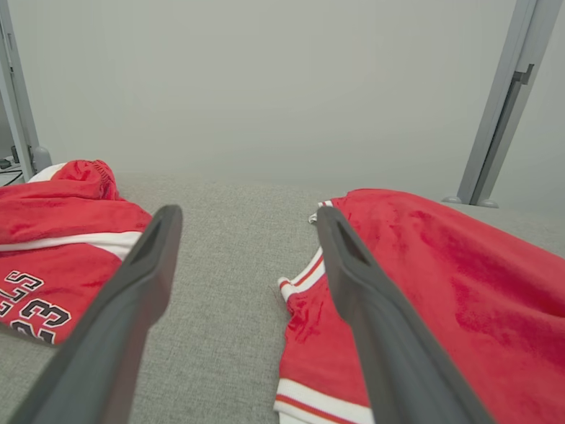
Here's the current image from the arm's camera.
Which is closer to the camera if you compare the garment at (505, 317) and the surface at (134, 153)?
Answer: Of the two, the garment at (505, 317) and the surface at (134, 153), the one nearest the camera is the garment at (505, 317).
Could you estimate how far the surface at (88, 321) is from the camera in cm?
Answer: In this image, the depth of the surface at (88, 321) is roughly 6.5 cm.
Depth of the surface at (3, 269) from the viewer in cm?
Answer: The surface at (3, 269) has a depth from the camera of 23.7 cm.
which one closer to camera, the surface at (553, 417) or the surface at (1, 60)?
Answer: From the camera's viewpoint, the closer of the surface at (553, 417) and the surface at (1, 60) is the surface at (553, 417).
